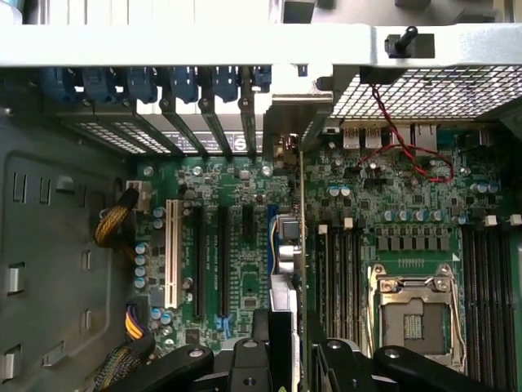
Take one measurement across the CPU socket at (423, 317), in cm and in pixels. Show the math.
Physical size ≈ 7.6 cm
Edge pixels: (368, 317), (459, 317)
Size in the image = 459 − 368 = 91 px
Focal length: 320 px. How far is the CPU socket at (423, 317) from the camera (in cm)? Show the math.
Distance from the camera = focal length × physical size / size in the image = 320 × 7.6 / 91 = 26.7 cm
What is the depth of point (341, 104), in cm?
20.9
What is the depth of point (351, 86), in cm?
18.3
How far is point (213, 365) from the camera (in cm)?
9.4
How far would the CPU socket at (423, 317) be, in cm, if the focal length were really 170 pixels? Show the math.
Distance from the camera = focal length × physical size / size in the image = 170 × 7.6 / 91 = 14.2 cm
